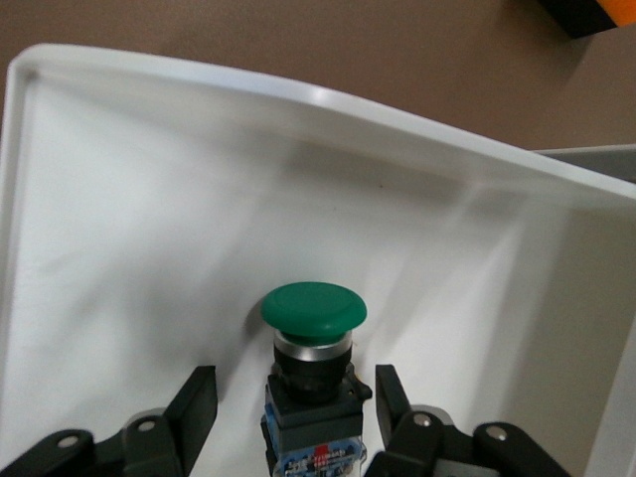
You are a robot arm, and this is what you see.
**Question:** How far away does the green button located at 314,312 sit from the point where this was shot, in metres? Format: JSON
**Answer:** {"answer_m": 0.133}

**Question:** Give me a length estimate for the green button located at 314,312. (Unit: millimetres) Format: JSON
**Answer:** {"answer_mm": 37}

